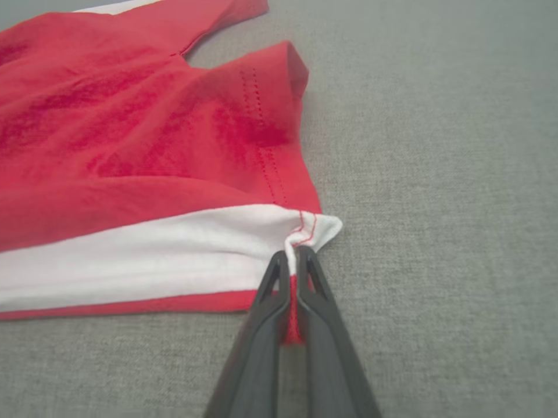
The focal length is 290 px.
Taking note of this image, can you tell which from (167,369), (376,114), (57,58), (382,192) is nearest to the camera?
(167,369)

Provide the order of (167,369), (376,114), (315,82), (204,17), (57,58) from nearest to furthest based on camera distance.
(167,369)
(376,114)
(315,82)
(57,58)
(204,17)

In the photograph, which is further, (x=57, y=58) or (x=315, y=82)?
(x=57, y=58)

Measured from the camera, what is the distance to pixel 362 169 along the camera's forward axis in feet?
0.385

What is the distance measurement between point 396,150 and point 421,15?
0.125 meters

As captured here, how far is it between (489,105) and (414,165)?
50mm

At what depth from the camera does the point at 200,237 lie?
10.7 centimetres

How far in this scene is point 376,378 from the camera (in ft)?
0.251

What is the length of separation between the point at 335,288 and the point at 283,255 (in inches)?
0.80

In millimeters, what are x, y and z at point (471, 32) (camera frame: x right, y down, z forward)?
(110, -102, 166)

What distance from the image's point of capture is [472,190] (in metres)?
0.104

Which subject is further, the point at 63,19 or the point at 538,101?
the point at 63,19

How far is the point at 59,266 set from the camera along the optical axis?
11.2 centimetres

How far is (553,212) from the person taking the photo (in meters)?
0.093

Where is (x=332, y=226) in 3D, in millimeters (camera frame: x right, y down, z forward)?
(19, 6, 103)

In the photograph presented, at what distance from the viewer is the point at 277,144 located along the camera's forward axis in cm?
12.8

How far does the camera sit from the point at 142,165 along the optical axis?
129mm

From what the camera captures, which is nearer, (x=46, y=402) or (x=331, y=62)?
(x=46, y=402)

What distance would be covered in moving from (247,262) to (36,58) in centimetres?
19.8

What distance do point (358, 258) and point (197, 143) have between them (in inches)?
3.28

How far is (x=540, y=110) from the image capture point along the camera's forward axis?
4.75 inches

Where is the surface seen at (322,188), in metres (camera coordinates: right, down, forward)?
(0.017, -0.008, 0.115)

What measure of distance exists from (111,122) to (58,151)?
2.8 cm
